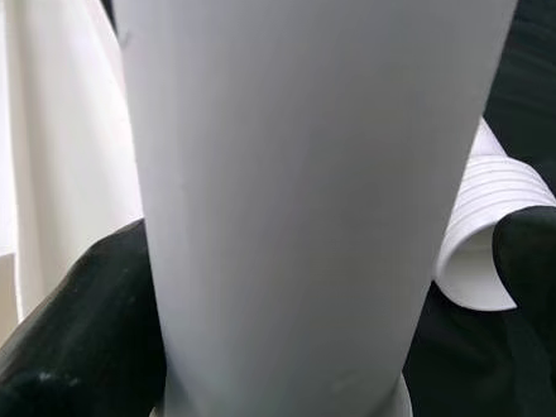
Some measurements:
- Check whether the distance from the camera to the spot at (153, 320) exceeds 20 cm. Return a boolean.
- False
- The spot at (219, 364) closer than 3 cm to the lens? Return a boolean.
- False
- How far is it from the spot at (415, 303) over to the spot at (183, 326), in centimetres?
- 2.8 cm.
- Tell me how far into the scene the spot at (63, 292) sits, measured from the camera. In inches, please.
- 2.7 in.
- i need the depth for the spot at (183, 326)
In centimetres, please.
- 6.3 cm.
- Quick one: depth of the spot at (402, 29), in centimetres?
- 4.3 cm.
